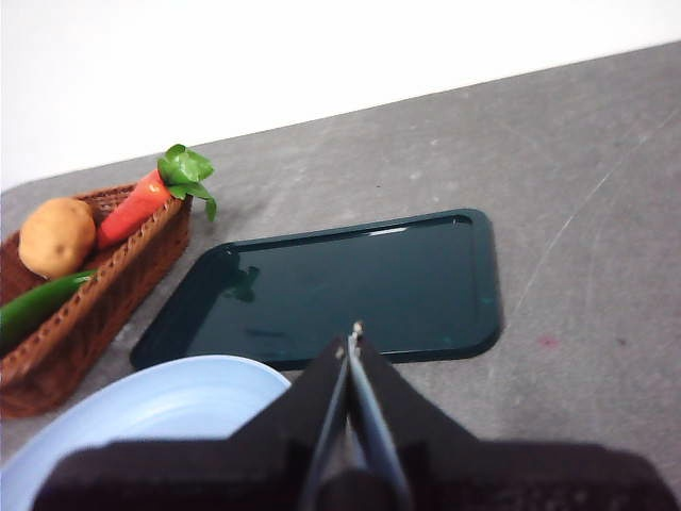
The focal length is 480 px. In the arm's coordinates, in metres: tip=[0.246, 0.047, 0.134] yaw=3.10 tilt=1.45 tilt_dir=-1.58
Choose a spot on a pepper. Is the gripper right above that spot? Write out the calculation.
Pepper: at (43, 301)
Where the gripper would land: below the image
Gap right in the image ≈ -0.293 m
Gap up in the image ≈ 0.242 m
Image right, in the arm's axes = (cos(yaw), sin(yaw)) = (cos(3.10), sin(3.10)) = (-0.999, 0.042)
Image up, in the arm's axes = (-sin(yaw), cos(yaw)) = (-0.042, -0.999)
Move = gap right × image right + gap up × image up = -0.293 × (-0.999, 0.042) + 0.242 × (-0.042, -0.999) = (0.283, -0.254) m
Goal = tip + move = (0.246, 0.047) + (0.283, -0.254) = (0.529, -0.207) m
Distance to move = √(0.283² + (-0.254)²) = 0.380 m
Lined up (within 0.02 m)? 0.380 ≥ 0.02, so no
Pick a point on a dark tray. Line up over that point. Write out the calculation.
Dark tray: at (351, 289)
Where the gripper would land: below the image
Gap right in the image ≈ -0.023 m
Gap up in the image ≈ 0.199 m
Image right, in the arm's axes = (cos(yaw), sin(yaw)) = (cos(3.10), sin(3.10)) = (-0.999, 0.042)
Image up, in the arm's axes = (-sin(yaw), cos(yaw)) = (-0.042, -0.999)
Move = gap right × image right + gap up × image up = -0.023 × (-0.999, 0.042) + 0.199 × (-0.042, -0.999) = (0.015, -0.200) m
Goal = tip + move = (0.246, 0.047) + (0.015, -0.200) = (0.261, -0.153) m
Distance to move = √(0.015² + (-0.200)²) = 0.201 m
Lined up already (within 0.02 m)? 0.201 ≥ 0.02, so no
